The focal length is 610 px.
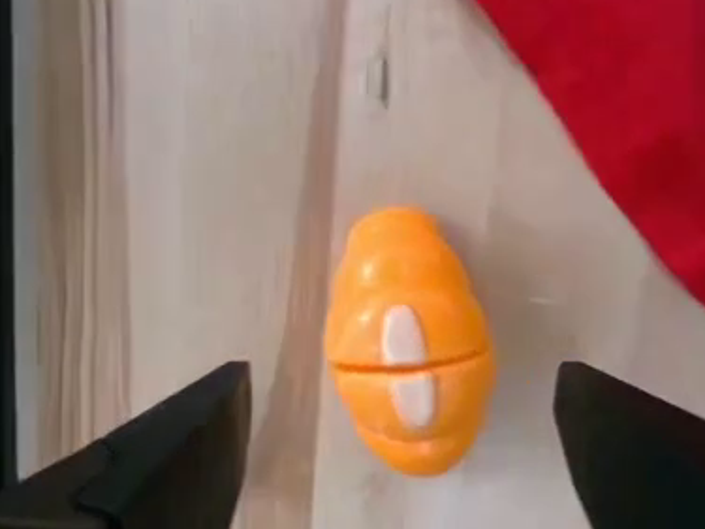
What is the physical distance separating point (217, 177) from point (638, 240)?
120 mm

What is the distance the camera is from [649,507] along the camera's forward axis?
0.078m

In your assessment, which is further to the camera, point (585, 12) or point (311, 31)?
point (311, 31)

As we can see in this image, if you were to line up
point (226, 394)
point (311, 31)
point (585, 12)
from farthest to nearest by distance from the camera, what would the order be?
point (311, 31) > point (585, 12) > point (226, 394)

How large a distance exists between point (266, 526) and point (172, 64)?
0.462 ft

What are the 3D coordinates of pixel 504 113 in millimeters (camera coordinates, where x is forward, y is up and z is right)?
(168, 41, 42)

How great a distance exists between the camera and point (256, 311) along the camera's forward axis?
0.180 m

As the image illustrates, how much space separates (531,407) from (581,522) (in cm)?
3.9

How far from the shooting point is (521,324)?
174 millimetres

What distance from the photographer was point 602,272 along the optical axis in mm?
170

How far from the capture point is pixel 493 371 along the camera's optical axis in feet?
0.503

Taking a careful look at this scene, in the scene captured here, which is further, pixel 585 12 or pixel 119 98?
pixel 119 98

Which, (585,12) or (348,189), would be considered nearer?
(585,12)

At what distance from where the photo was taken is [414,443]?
14.7 cm

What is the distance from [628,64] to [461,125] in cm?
4.4

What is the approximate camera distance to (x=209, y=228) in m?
0.179

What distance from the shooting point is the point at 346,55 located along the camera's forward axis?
0.560ft

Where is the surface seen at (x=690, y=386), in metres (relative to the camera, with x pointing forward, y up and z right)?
(0.171, -0.035, 0.097)

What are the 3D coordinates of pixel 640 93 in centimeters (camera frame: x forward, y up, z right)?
(15.2, 4.2, 7.2)

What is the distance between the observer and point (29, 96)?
0.591ft

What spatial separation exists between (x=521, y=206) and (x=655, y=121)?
0.039 meters

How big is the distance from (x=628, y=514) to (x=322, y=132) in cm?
12.5

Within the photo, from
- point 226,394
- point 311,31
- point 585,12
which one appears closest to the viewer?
point 226,394
